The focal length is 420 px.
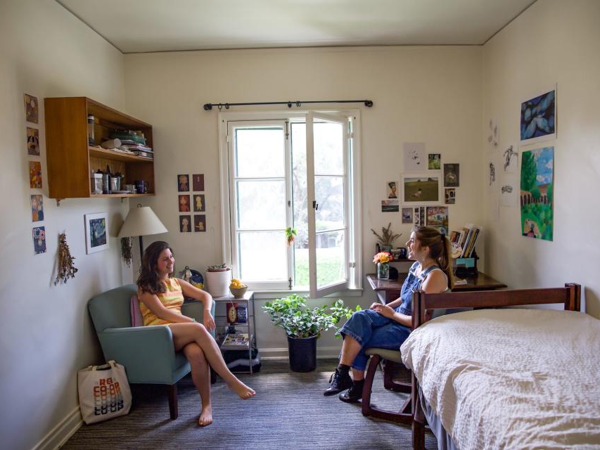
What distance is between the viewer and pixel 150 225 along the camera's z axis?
3183 mm

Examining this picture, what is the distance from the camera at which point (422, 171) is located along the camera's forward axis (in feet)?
11.6

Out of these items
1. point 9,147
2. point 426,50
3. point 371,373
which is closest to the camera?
point 9,147

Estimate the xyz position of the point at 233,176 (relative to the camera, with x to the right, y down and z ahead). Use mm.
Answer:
(-565, -419, 3602)

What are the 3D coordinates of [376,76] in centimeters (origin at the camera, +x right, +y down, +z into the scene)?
(65, -125, 351)

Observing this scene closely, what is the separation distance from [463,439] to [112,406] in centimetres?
219

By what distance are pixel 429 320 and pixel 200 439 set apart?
150 cm

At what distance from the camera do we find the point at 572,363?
166 centimetres

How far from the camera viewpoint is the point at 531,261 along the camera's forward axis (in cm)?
283

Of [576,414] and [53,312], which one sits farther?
[53,312]

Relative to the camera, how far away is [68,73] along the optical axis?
277 cm

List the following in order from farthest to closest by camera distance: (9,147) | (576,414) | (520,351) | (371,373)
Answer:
(371,373) → (9,147) → (520,351) → (576,414)

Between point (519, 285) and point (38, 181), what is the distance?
3219mm

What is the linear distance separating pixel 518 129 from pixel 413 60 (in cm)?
108

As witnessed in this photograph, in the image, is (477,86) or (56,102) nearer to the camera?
(56,102)

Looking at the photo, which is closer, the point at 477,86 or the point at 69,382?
the point at 69,382

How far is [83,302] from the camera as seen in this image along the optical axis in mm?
2819

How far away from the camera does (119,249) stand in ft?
11.0

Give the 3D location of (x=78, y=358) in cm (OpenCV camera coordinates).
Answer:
(-143, 86, 274)

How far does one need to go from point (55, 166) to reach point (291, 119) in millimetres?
1821

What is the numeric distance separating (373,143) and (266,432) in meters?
2.34

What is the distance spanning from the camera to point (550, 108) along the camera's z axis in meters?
2.54

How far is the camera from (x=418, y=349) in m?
2.07
